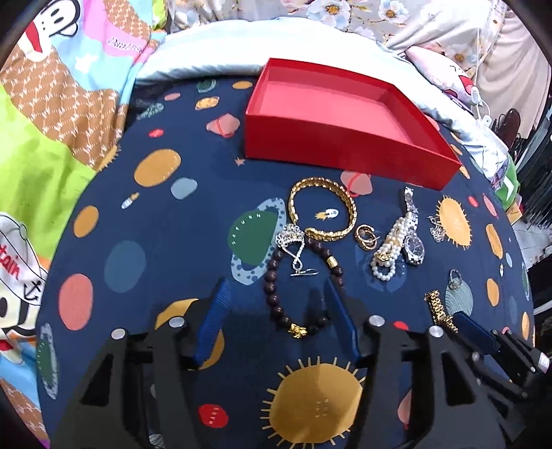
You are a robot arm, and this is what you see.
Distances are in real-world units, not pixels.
The spot at pixel column 281, row 88 and the spot at pixel column 417, row 90 are 41.7 centimetres apart.
Along the viewing axis, the spot at pixel column 417, row 90 lies beyond the spot at pixel column 177, row 302 by 27.4 centimetres.
The estimated distance from the spot at pixel column 225, row 237 to the spot at pixel column 240, row 87 is 29.0 centimetres.
